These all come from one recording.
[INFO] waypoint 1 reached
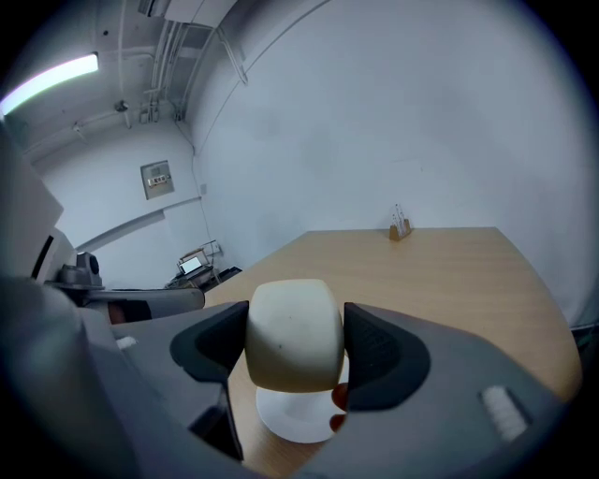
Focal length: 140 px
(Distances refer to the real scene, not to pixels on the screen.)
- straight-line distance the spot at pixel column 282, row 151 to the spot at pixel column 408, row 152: 68.6 cm
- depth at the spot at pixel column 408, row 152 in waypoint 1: 42.8 cm
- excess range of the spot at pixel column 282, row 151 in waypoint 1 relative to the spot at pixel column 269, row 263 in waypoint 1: 17.8 cm
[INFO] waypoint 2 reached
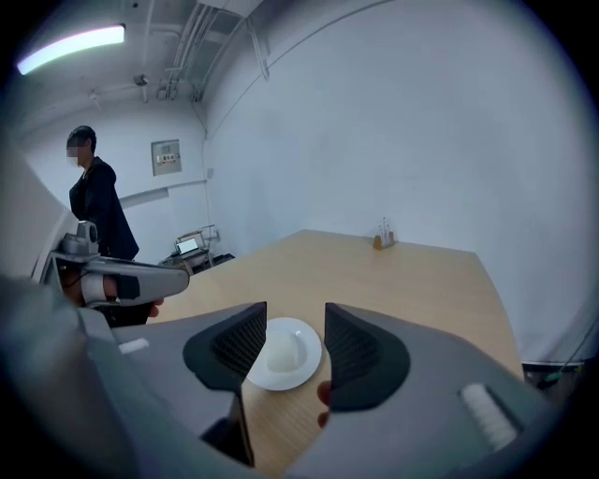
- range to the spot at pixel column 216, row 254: 221.4 cm
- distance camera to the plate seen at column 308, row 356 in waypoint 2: 21.1 cm
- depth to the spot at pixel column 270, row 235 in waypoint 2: 129.7 cm
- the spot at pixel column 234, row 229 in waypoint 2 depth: 179.9 cm
